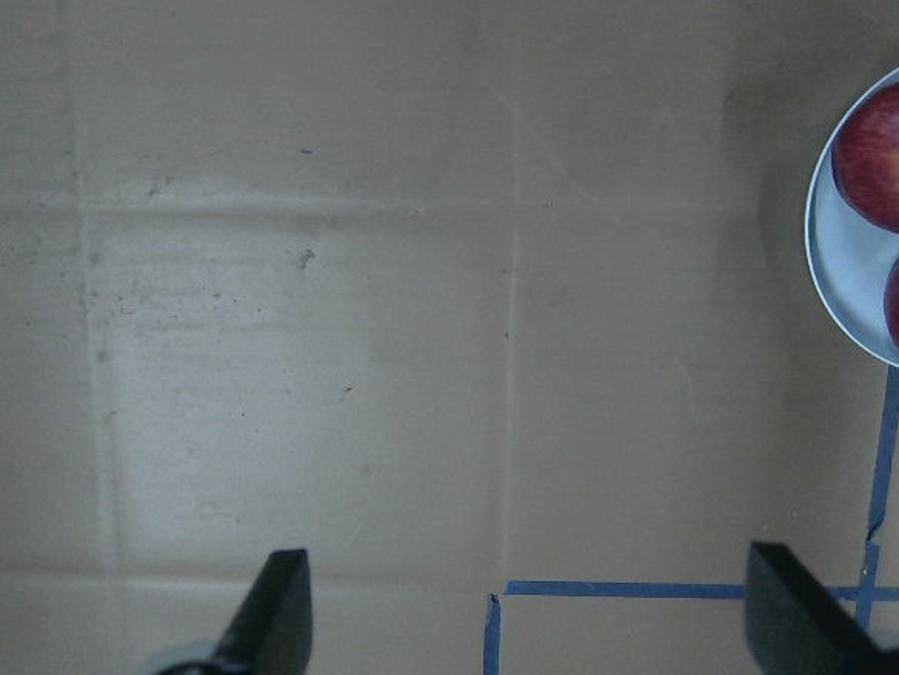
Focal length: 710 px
<question>In the photo, does the apple seen at column 896, row 147 appear to the left of the hand?</question>
<answer>No.</answer>
<question>tcp to the apple seen at column 896, row 147 along the approach axis, how far
In centimetres, please. A rough figure will do. Don't use digits.</question>
<answer>Nineteen centimetres.</answer>
<question>Is the plate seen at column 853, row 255 sitting left or right of the fingertips?</question>
<answer>Right.</answer>
<question>Work out how far the plate is from the camera's viewpoint. In centimetres, please. A rough figure will do. Don't use digits.</question>
<answer>Forty-one centimetres.</answer>
